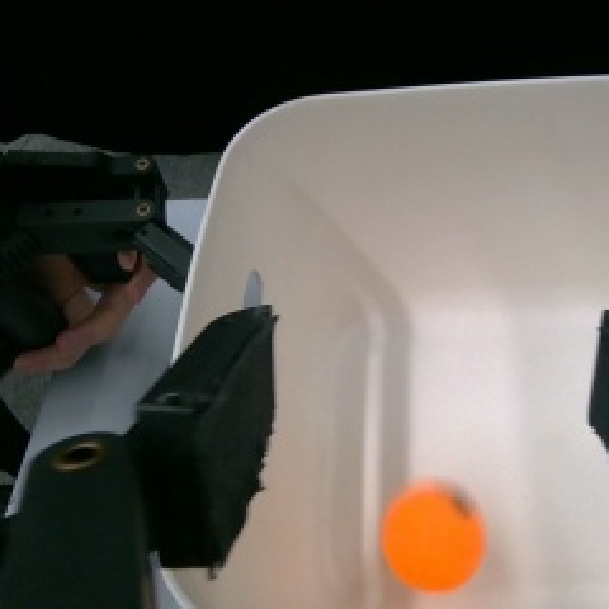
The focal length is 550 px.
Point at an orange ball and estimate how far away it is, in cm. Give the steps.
Position in the image: (435, 526)
Edge pixels: (395, 499), (471, 575)
Apparent size = sqrt((471 - 395)^2 + (575 - 499)^2) = 107 px
Actual size: about 4.3 cm
Distance from the camera = focal length * actual size / apparent size = 550 * 4.3 / 107 = 22.1 cm
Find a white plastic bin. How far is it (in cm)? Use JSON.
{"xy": [450, 216], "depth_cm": 26.3}
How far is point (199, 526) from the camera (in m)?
0.07
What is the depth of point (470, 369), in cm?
30.4
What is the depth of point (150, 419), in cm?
6.6
